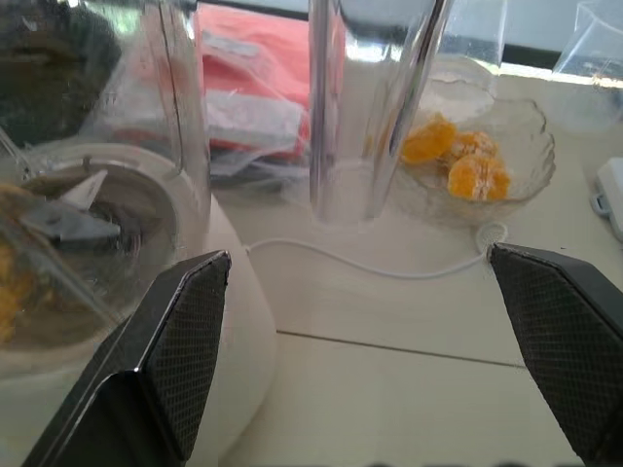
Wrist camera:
the surface at <430, 152> depth value ... 0.357 metres
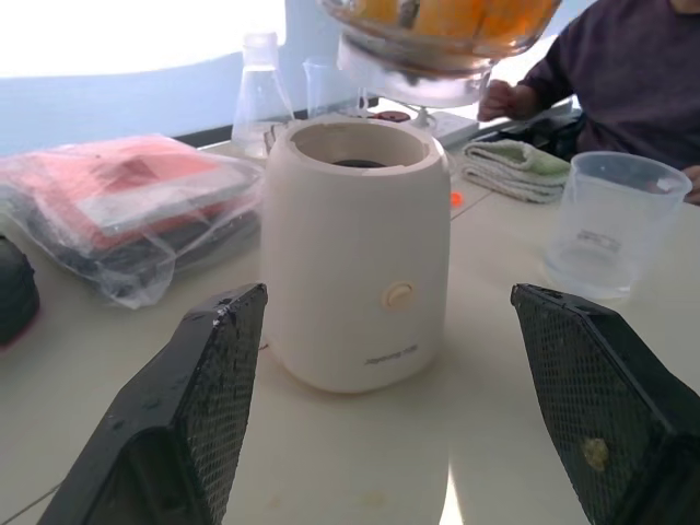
the surface at <648, 55> depth value ... 0.798 metres
